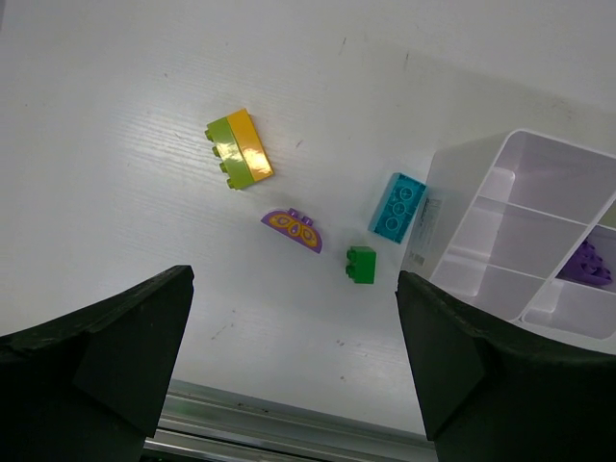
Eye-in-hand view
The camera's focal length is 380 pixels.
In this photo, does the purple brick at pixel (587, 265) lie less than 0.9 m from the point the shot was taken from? yes
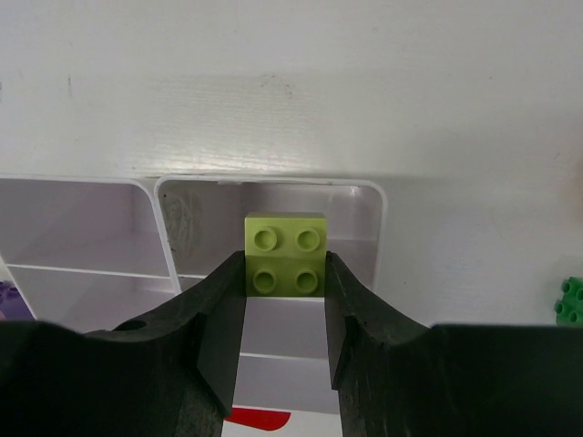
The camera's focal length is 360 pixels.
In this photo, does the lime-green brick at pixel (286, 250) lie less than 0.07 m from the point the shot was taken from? no
